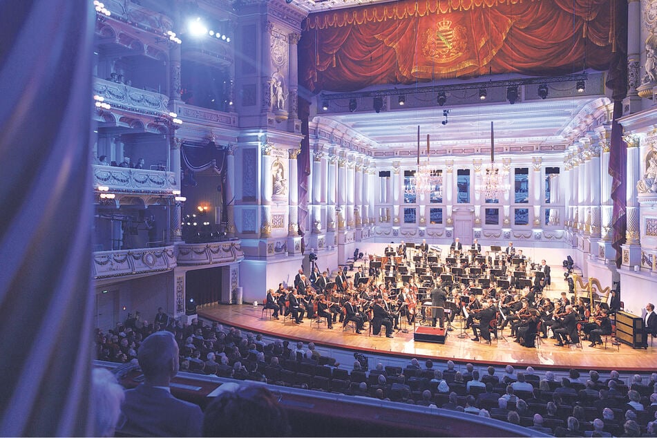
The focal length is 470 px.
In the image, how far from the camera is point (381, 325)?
1662cm

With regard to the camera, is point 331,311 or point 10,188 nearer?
point 10,188

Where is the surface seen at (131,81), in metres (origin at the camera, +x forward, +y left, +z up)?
(19.80, 8.31, 5.82)

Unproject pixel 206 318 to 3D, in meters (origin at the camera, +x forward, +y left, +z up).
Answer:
(19.06, 4.97, -4.03)

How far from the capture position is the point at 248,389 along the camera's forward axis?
1.62 m

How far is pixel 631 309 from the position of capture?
18.0m

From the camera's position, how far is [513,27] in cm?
1986

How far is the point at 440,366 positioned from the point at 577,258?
2070cm

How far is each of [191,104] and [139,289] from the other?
347 inches

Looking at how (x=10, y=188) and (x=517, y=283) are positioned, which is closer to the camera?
(x=10, y=188)

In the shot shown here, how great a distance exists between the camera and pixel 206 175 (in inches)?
920

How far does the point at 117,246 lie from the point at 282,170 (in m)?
8.28

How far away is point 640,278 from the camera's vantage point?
1750 centimetres

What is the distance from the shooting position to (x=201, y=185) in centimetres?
2352

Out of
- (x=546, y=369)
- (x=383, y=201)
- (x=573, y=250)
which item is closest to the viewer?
(x=546, y=369)

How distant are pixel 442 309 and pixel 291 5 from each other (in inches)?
610

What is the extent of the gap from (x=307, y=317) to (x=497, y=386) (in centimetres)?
941

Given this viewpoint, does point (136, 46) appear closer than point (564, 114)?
Yes

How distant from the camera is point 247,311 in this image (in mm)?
20344

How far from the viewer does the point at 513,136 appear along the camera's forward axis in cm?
3478

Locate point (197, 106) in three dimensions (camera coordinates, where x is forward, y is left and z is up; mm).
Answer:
(20766, 5813, 4972)

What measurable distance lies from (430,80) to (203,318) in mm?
14280

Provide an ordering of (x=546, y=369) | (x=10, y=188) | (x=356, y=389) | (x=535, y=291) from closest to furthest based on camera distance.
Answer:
1. (x=10, y=188)
2. (x=356, y=389)
3. (x=546, y=369)
4. (x=535, y=291)
